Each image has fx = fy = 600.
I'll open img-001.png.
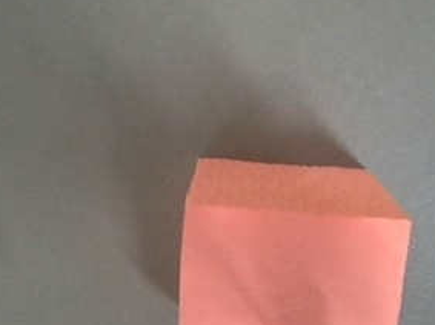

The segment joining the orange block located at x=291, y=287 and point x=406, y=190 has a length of 77 mm.
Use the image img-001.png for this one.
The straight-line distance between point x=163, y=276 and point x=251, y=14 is 100 mm.
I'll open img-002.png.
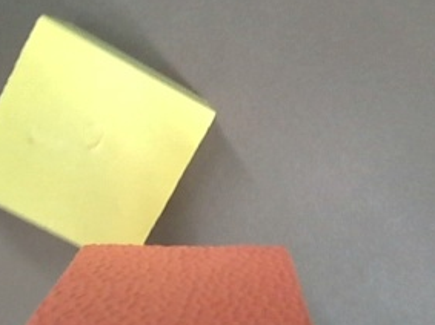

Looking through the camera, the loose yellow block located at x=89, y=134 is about 189 mm away.
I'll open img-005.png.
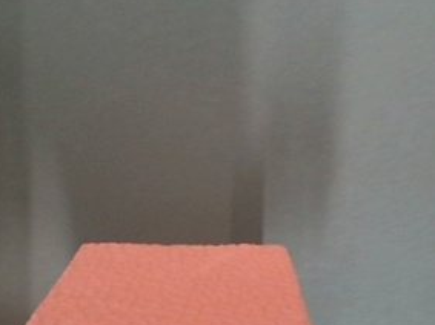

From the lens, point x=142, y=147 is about 205 mm away.
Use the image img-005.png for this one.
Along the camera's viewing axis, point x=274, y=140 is 203 mm out.
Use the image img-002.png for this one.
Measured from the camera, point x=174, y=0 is 243 mm away.
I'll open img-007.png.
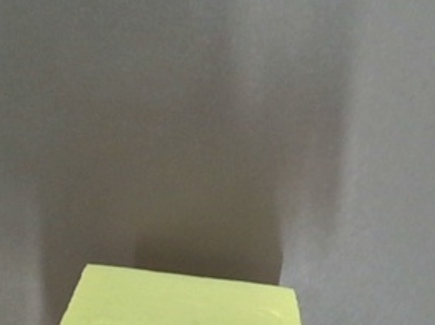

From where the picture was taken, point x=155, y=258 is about 186 mm away.
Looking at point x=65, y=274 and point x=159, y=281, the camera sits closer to point x=159, y=281.
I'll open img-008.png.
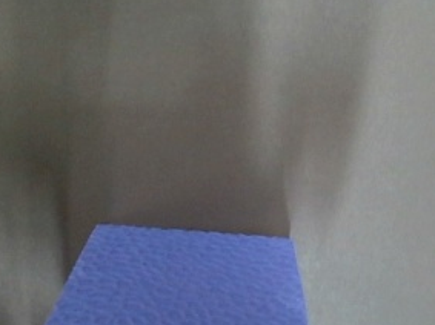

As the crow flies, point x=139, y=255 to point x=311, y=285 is 61 mm.
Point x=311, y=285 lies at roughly 188 mm from the camera.
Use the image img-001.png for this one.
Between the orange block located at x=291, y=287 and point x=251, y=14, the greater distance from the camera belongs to point x=251, y=14.
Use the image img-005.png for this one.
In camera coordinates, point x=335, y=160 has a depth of 203 mm.
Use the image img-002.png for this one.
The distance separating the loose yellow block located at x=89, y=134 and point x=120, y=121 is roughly 11 mm.
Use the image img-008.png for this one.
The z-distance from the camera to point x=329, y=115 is 173 mm.
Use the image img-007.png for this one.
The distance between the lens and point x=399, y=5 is 173 mm.
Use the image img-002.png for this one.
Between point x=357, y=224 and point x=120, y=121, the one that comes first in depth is point x=120, y=121.
